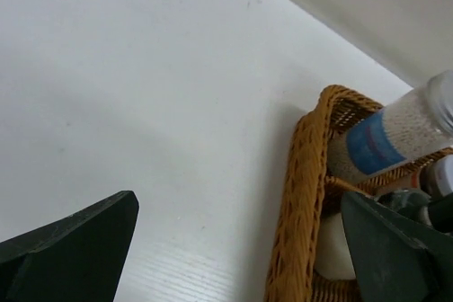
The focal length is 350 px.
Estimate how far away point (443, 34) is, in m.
0.530
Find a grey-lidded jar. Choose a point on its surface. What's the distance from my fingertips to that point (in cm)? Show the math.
Where the fingertips would meet: pixel (237, 199), depth ≈ 14.9 cm
Grey-lidded jar: pixel (441, 112), depth ≈ 27.6 cm
Ahead = object depth - fingertip depth = 27.6 - 14.9 = 12.7 cm
Right of the fingertips ≈ 15.8 cm
Down from the fingertips ≈ -5.4 cm
Straight-line distance = √(ahead² + right² + down²) = √(12.7² + 15.8² + (-5.4)²) = 21.0 cm
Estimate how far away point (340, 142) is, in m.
0.375
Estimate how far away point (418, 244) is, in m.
0.085
